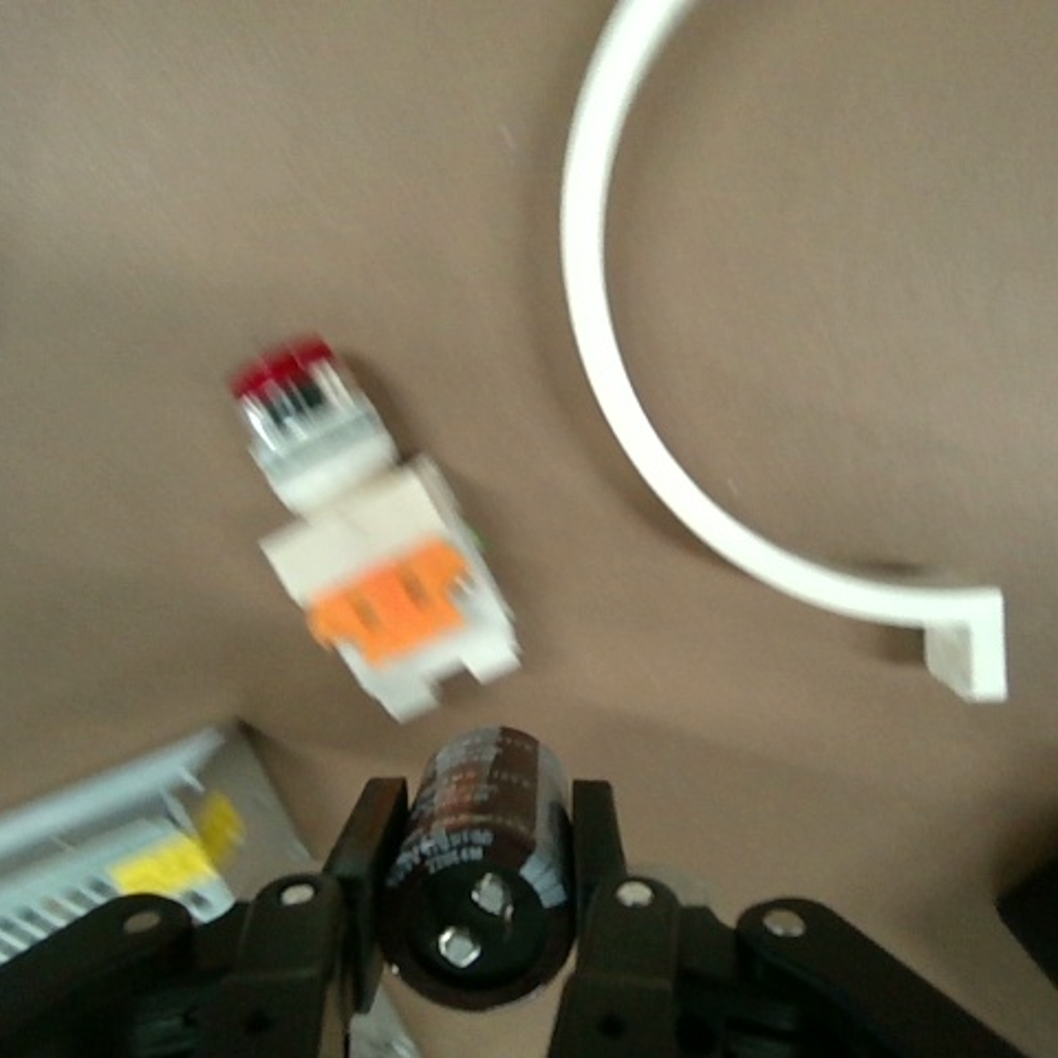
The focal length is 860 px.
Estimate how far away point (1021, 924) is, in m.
0.212
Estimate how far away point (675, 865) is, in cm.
22.0
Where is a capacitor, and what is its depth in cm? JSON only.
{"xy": [477, 893], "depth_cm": 12.5}
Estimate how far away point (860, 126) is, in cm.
18.2
